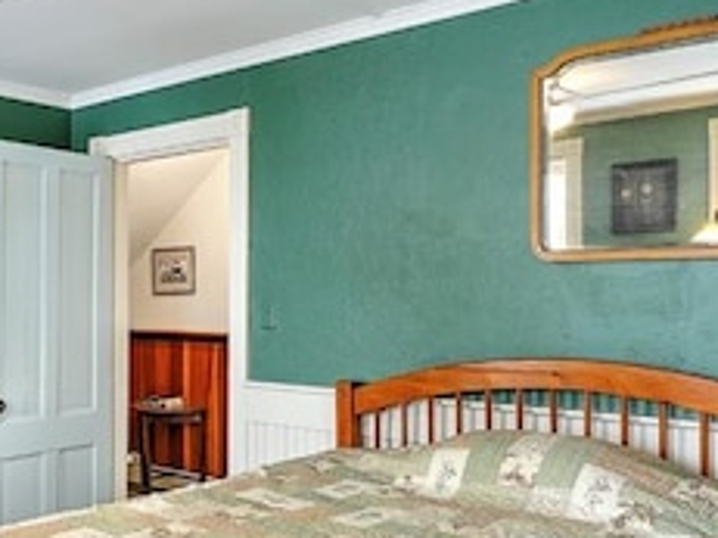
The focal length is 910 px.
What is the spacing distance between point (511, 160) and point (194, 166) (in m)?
3.60

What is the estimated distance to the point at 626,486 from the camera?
2.72 metres

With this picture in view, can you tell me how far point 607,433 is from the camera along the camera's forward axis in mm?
3206

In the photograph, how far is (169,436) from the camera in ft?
21.7

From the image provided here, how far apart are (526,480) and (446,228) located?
108 cm

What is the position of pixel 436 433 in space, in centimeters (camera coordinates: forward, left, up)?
(351, -25, -61)

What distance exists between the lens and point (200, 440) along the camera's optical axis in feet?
21.4

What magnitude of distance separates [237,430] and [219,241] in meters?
3.04

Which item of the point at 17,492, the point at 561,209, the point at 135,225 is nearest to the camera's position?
the point at 561,209

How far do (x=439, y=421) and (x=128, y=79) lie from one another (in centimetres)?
225

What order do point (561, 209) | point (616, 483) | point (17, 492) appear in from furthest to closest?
point (17, 492) → point (561, 209) → point (616, 483)

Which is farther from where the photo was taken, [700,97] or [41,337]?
[41,337]

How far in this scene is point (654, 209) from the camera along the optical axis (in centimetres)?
320

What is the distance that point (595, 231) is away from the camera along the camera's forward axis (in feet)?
10.8

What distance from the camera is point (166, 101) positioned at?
14.2 ft

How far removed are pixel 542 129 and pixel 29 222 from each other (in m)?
2.25

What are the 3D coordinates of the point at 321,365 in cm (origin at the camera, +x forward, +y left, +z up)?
(384, 18, -40)

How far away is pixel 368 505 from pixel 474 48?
5.68 ft

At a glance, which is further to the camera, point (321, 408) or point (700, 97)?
point (321, 408)

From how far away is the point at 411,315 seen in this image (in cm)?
362

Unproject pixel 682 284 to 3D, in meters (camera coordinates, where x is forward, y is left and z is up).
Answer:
(3.14, -0.95, -0.05)

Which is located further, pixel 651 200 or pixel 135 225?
pixel 135 225

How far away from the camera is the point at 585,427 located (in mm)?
3223
